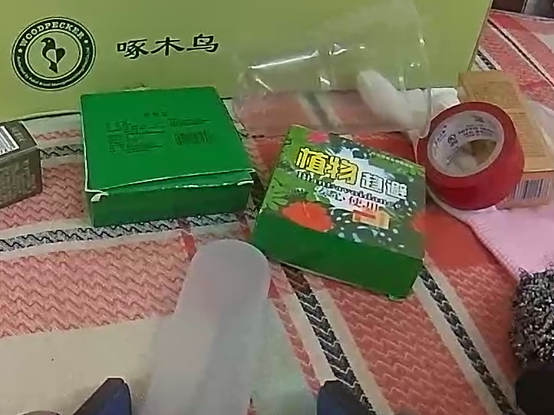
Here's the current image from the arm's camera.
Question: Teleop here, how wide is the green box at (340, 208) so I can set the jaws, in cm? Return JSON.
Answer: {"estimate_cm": 5.7}

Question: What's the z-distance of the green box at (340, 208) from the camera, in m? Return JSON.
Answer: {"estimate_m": 0.198}

